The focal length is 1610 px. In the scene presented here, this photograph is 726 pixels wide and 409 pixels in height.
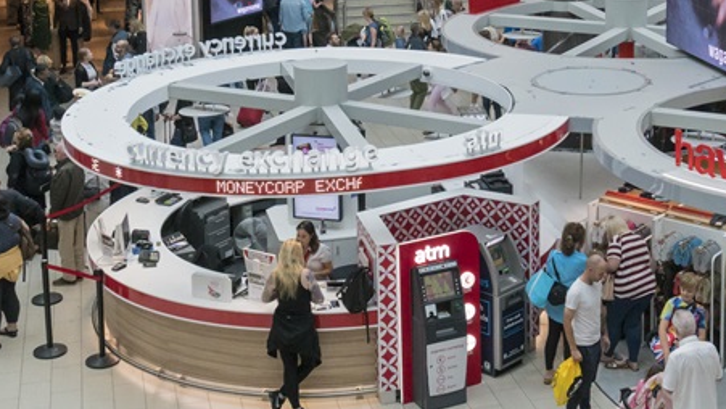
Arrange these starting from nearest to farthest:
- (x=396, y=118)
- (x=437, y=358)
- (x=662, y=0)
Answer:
(x=437, y=358)
(x=396, y=118)
(x=662, y=0)

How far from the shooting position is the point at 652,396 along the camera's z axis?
9981 mm

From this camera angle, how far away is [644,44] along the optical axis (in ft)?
57.0

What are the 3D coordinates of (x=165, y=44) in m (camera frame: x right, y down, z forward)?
(-2.72, -2.21, 22.31)

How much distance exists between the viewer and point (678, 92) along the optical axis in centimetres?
1463

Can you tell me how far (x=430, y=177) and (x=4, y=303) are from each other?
11.8ft

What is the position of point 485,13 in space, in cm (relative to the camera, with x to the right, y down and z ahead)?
(148, -231, 1932)

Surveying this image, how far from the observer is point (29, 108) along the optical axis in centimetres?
1730

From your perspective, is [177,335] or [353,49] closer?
[177,335]

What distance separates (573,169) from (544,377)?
605cm

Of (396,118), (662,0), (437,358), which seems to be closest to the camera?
(437,358)

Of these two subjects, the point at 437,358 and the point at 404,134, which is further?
the point at 404,134

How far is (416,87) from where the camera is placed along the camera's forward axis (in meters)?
18.5

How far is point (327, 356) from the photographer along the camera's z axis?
11534mm

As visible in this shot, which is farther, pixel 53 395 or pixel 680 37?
pixel 680 37

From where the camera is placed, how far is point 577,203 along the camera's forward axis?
631 inches

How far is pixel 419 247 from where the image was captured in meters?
11.1

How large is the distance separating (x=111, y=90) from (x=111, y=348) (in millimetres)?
2944

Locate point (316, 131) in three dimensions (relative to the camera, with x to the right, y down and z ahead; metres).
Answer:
(-0.43, -0.69, 15.14)

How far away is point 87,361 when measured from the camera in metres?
12.5

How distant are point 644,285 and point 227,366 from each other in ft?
10.1

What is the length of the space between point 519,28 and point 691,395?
9993 millimetres

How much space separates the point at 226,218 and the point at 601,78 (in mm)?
4090
